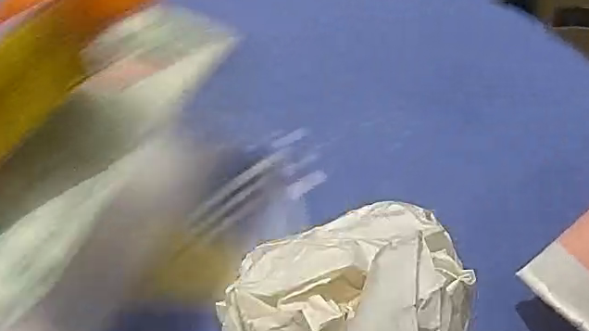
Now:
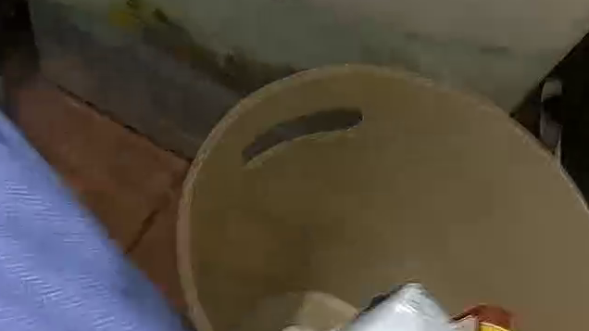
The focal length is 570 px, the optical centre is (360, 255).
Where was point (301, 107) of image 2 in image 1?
[580, 1]
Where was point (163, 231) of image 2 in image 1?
hidden
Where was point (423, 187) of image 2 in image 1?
out of view
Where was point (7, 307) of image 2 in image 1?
[472, 7]
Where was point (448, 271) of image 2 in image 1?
out of view
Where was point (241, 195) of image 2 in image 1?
hidden
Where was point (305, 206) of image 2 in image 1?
hidden
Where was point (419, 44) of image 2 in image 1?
out of view
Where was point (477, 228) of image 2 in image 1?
out of view
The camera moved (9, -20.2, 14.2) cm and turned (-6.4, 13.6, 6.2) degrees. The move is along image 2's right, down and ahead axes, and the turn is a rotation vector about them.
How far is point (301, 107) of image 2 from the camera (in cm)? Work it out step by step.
Match in image 1: (580, 1)
Lens distortion: too large to triangulate
Depth ≈ 28.6 cm
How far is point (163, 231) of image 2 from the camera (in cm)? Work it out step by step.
Match in image 1: hidden, so can't triangulate
Depth ≈ 44.5 cm
